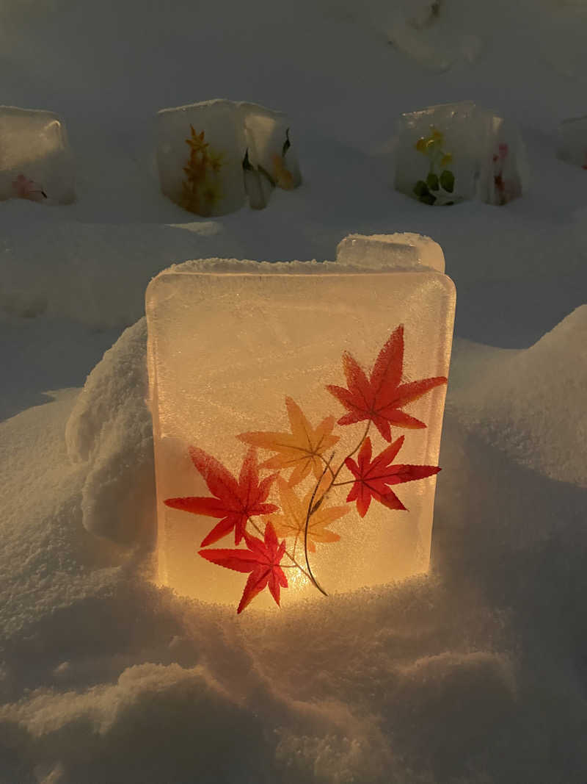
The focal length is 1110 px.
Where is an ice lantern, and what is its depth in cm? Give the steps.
Location: (296, 419)
Edge pixels: (241, 610), (353, 237)
Span in pixels = √((353 - 241)² + (610 - 237)²) = 389 px
Real span ≈ 33.6 cm
Distance from the camera = focal length × real span / span in pixels = 1110 × 33.6 / 389 = 95.9 cm
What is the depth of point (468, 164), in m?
2.20
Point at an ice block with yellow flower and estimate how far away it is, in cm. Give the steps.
Location: (458, 156)
Edge pixels: (397, 150), (522, 162)
Span in pixels = √((522 - 397)² + (162 - 150)²) = 126 px
Real span ≈ 25.2 cm
Distance from the camera = focal length × real span / span in pixels = 1110 × 25.2 / 126 = 222.0 cm
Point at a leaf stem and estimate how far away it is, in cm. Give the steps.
Location: (308, 522)
Edge pixels: (321, 593), (332, 455)
Span in pixels = √((332 - 321)² + (593 - 455)²) = 138 px
Real span ≈ 12.1 cm
Distance from the camera = focal length × real span / span in pixels = 1110 × 12.1 / 138 = 97.3 cm
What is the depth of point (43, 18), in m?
2.62
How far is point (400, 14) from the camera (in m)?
2.97
